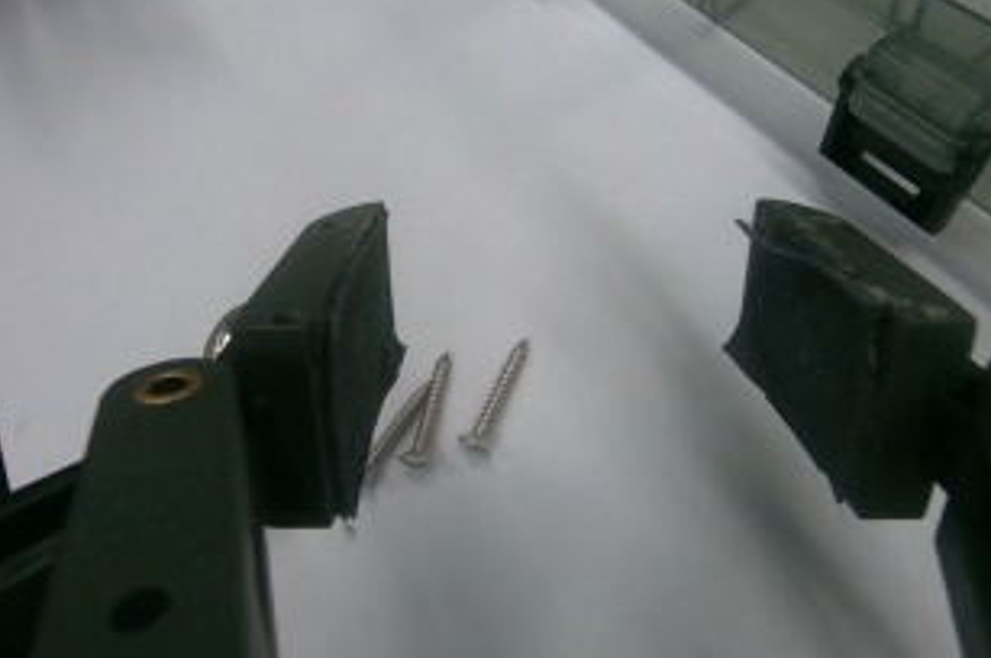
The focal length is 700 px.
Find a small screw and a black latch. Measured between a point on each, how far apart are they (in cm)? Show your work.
Small screw: at (476, 440), depth: about 13.4 cm
Black latch: at (911, 140), depth: about 11.5 cm
Difference in the image plane: about 9.1 cm
Depth difference = 13.4 - 11.5 = 1.9 cm
Straight-line distance = sqrt(difference in the image plane^2 + depth difference^2) = sqrt(9.1^2 + 1.9^2) = 9.3 cm
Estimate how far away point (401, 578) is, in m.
0.129
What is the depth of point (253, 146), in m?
0.191
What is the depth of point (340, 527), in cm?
13.7
